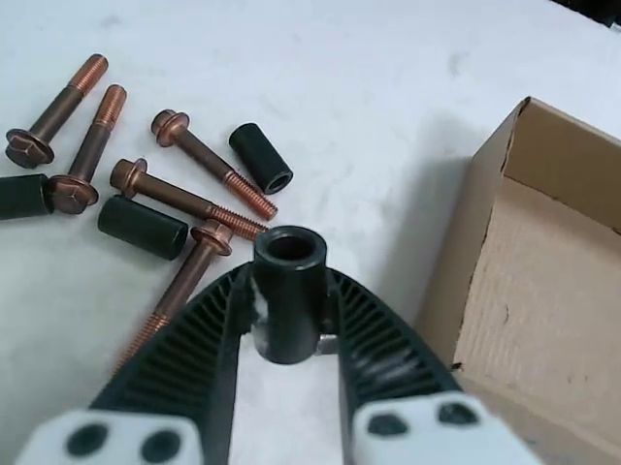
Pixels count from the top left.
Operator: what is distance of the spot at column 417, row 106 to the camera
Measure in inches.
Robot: About 11.9 in from the camera.
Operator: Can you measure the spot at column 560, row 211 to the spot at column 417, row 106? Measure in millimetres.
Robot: About 114 mm apart.
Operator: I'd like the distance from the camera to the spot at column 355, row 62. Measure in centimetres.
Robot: Around 31.5 cm.
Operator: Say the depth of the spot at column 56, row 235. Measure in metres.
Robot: Roughly 0.206 m from the viewpoint.
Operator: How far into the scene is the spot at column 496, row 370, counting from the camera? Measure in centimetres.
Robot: Maybe 20.4 cm.
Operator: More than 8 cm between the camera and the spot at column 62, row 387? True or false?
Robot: True.
